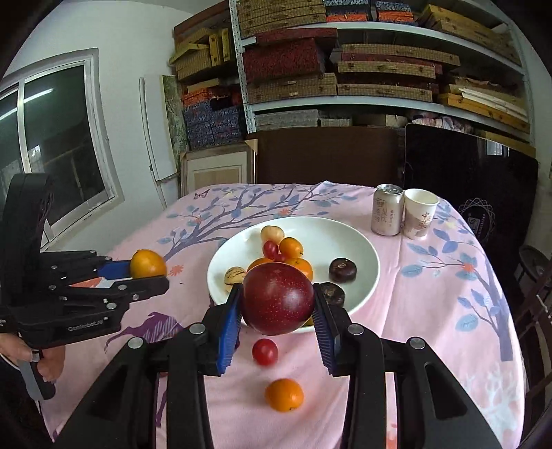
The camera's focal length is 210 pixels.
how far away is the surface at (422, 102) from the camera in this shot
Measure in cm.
75.2
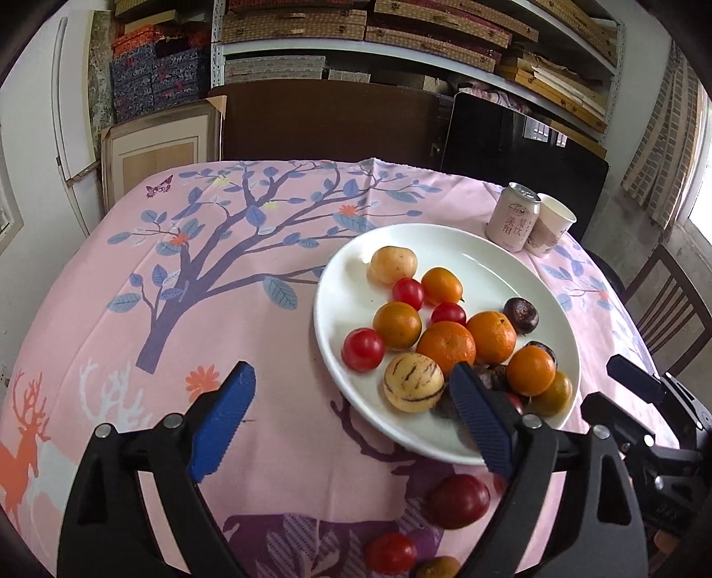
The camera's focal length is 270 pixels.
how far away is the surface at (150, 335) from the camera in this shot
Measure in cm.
19.5
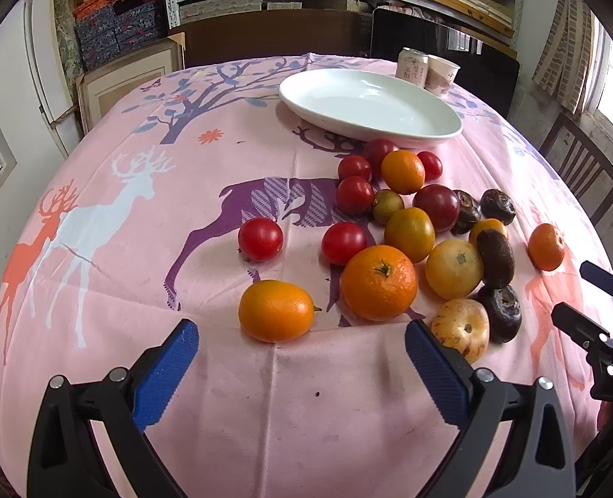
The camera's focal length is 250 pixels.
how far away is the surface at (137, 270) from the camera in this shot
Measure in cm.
16.1
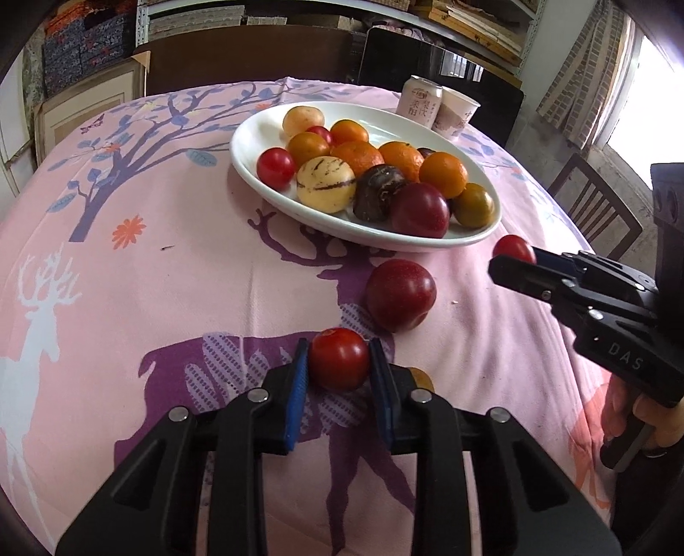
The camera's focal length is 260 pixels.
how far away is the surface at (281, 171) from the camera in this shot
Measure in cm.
17.1
